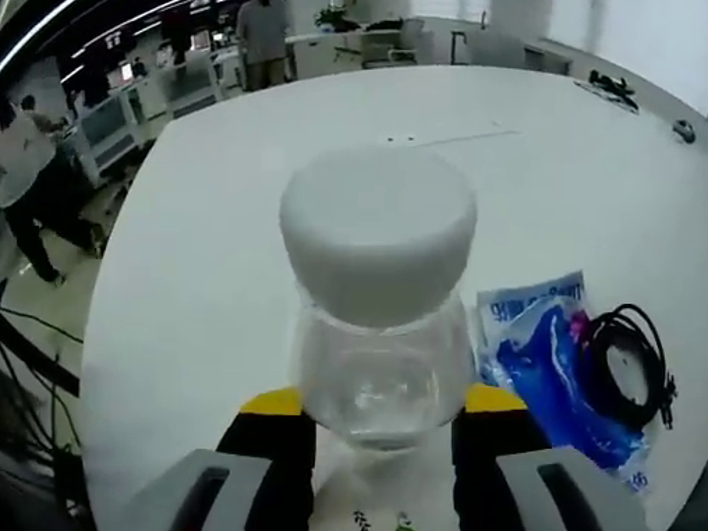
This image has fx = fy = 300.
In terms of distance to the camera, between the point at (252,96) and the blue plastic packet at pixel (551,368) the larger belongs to the point at (252,96).
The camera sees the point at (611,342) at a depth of seventeen centimetres.
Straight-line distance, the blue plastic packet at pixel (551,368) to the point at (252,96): ninety centimetres.
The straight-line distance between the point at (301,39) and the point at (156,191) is two hundred eighty-three centimetres.
